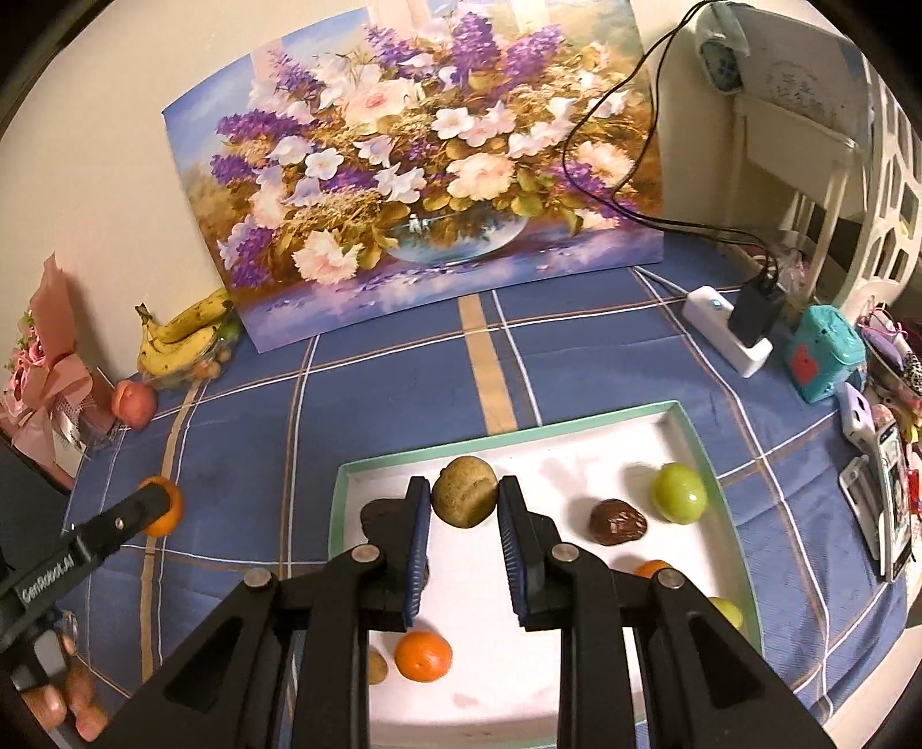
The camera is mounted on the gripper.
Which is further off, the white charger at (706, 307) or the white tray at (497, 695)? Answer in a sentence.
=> The white charger lies farther out.
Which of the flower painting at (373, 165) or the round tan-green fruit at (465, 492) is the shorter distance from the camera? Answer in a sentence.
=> I'd say the round tan-green fruit.
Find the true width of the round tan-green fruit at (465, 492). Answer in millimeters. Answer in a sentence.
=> I'd say 22 millimetres.
